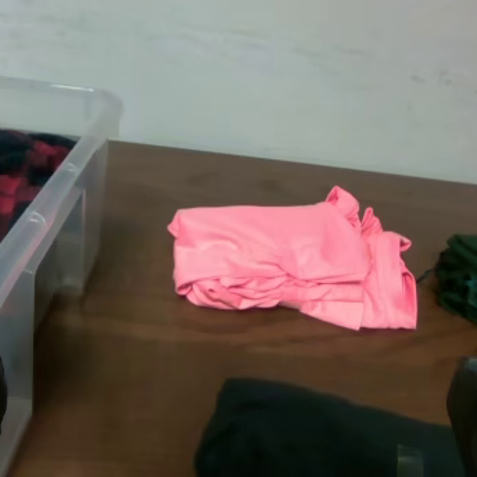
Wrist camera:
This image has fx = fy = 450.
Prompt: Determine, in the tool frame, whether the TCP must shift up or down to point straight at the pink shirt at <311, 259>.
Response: Down

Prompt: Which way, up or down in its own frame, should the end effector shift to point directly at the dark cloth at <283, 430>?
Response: Down

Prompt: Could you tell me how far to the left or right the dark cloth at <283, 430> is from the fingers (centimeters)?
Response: Right 3.1 centimeters

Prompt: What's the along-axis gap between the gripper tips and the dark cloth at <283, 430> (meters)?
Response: 0.109 meters

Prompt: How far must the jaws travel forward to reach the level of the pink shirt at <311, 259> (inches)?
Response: 9.5 inches

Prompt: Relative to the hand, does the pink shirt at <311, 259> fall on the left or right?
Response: Right

